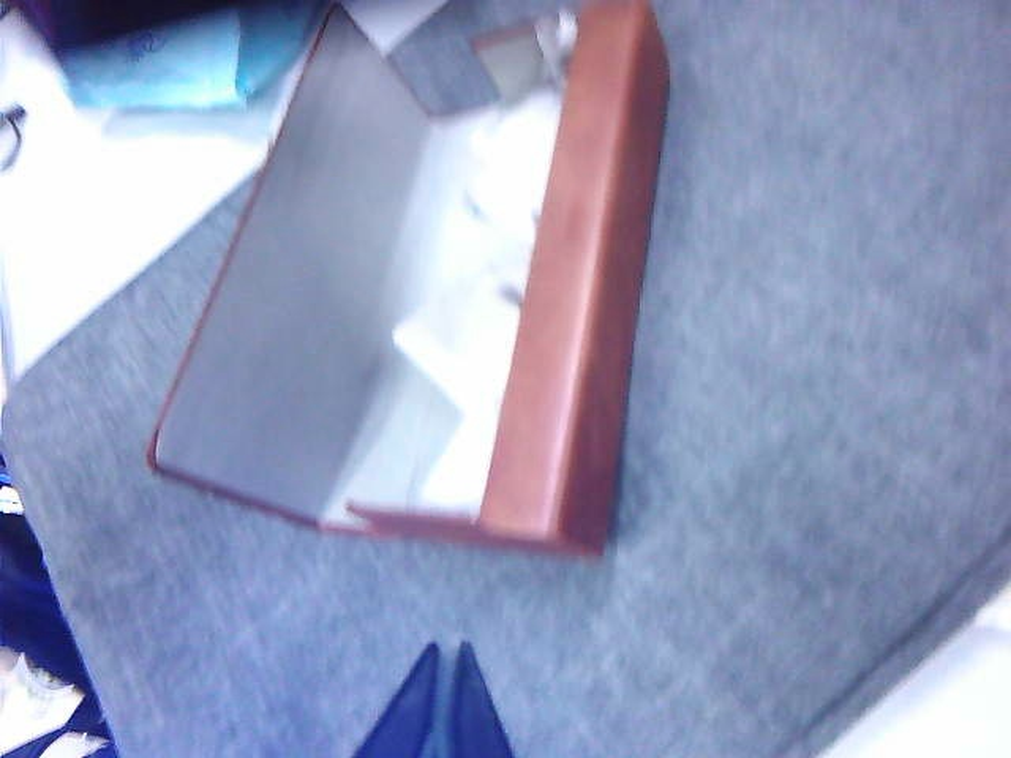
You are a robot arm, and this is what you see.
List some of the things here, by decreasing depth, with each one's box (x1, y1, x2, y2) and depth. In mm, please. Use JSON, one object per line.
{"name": "white paper", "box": [0, 11, 276, 377], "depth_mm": 364}
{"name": "light blue plastic package", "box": [60, 0, 325, 109], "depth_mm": 324}
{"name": "brown cardboard box", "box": [150, 2, 668, 554], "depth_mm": 204}
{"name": "white paper", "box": [821, 625, 1011, 758], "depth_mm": 164}

